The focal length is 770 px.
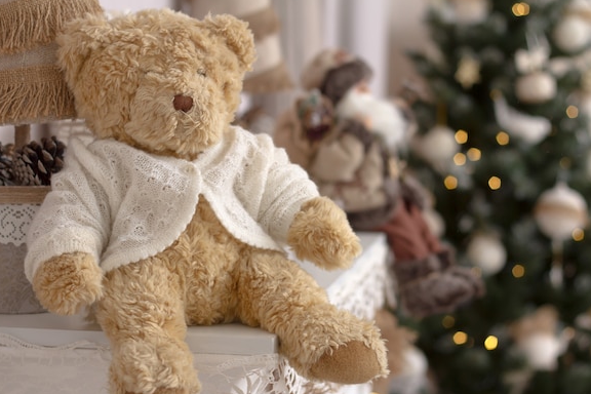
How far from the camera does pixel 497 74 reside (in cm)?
237

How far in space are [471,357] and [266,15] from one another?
1.25 metres

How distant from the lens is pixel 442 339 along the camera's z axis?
2.41 meters

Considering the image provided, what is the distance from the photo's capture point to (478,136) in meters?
2.39

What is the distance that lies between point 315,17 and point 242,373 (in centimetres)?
163

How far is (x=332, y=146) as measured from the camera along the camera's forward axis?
60.7 inches

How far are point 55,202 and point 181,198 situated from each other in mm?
126

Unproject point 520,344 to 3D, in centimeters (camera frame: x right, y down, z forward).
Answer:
(70, 46, 238)

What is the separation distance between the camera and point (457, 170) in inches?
93.0

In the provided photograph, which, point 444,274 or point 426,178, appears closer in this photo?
point 444,274

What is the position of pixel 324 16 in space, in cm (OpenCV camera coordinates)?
(9, -57, 246)

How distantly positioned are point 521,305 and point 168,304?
1.81m

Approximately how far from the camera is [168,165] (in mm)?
833

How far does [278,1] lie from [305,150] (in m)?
0.74

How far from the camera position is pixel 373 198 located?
158cm

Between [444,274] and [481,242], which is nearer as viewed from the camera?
[444,274]

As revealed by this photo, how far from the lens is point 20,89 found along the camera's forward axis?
2.90ft

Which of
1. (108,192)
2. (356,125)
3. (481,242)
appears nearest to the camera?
(108,192)

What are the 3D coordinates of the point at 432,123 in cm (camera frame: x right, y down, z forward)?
(42, -23, 237)

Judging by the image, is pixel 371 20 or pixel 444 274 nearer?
pixel 444 274

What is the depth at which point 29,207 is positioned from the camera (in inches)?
34.4

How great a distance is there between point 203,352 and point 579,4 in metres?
2.02

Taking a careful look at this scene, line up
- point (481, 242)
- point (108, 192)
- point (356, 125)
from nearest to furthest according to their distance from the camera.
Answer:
point (108, 192), point (356, 125), point (481, 242)
